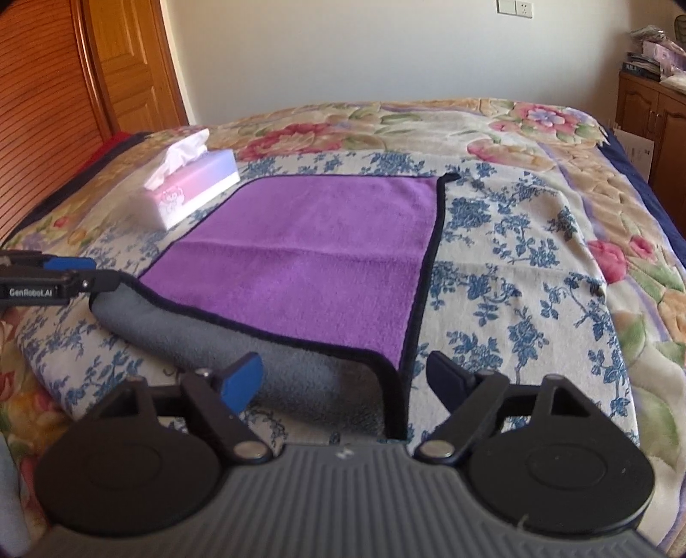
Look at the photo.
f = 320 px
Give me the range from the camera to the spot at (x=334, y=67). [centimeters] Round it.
The camera is 134 cm from the spot at (x=334, y=67).

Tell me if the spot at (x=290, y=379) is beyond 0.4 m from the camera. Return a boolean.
False

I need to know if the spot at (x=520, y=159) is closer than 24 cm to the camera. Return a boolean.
False

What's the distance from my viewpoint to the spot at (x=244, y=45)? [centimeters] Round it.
Its depth is about 132 cm.

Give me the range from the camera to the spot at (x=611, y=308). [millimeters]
Its depth is about 214 mm.

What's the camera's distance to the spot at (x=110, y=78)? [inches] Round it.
It's about 41 in away.

